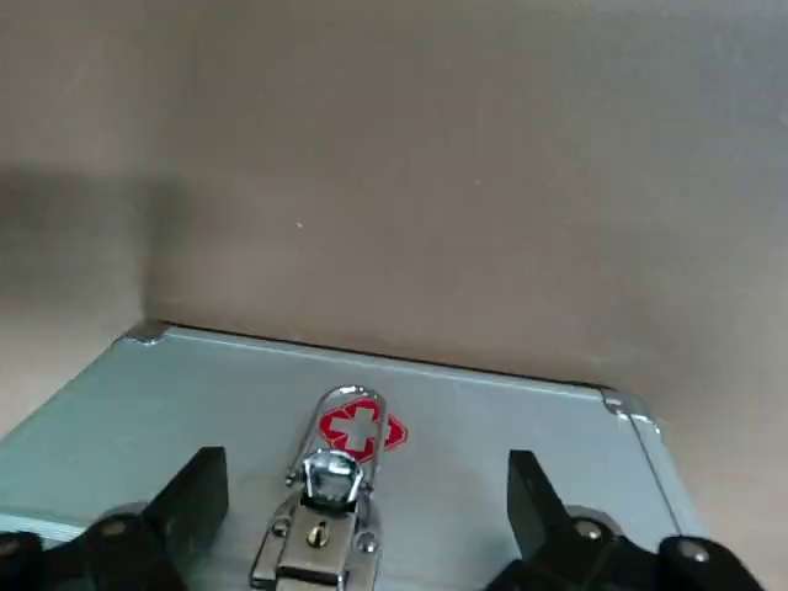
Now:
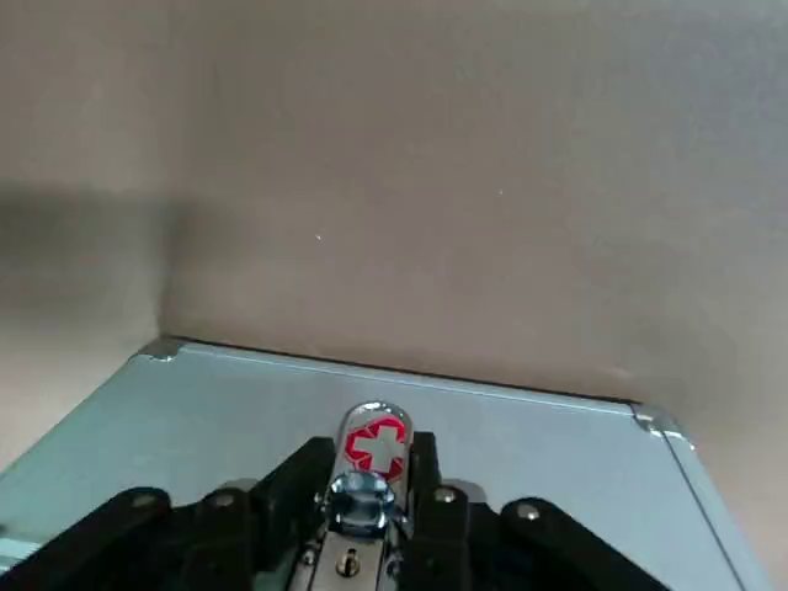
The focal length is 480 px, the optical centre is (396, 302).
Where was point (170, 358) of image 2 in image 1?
[154, 342]
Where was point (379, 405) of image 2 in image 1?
[356, 389]
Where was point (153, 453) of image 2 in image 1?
[135, 433]
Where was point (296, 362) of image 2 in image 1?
[277, 346]
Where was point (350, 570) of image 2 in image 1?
[320, 541]
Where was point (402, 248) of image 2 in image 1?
[381, 235]
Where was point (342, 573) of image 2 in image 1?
[312, 543]
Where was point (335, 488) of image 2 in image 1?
[307, 464]
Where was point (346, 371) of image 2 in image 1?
[326, 355]
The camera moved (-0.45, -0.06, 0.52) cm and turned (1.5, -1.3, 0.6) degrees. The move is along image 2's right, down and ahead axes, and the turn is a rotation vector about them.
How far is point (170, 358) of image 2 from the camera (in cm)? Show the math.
In image 1: (154, 342)
Lens distortion: small
With the camera's turn undone = (154, 342) rotated by (-1.5, 1.3, -0.6) degrees = (167, 357)
Parallax in x = 167 - 170 = -3 px, too small to triangulate
Depth ≈ 21.2 cm
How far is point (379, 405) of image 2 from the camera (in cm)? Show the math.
In image 1: (356, 389)
Lens distortion: small
With the camera's turn undone = (356, 389) rotated by (-1.5, 1.3, -0.6) degrees = (368, 402)
Parallax in x = 368 - 379 = -11 px
Pixels from centre = 368 - 396 = -28 px
Depth = (focal length · move right - pixels from centre · move ahead) / parallax = (480 · (-0.45) - (-28) · 0.52) / (-11) = (-216 - (-14.56)) / (-11) = -201.44 / (-11) = 18.3 cm
